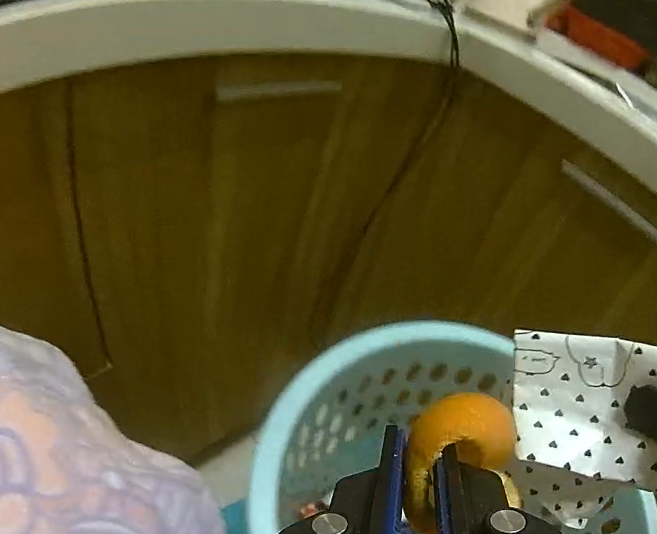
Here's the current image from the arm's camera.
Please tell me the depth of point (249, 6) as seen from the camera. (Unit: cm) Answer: I'd estimate 31.2cm.
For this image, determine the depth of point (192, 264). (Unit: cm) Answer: Its depth is about 48.1cm.
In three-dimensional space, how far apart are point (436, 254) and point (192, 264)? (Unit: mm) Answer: ~344mm
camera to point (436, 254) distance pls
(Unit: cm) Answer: Somewhere near 63.2cm.
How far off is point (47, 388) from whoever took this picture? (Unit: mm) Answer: The camera is 177mm from point (47, 388).
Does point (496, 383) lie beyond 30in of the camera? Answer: Nope
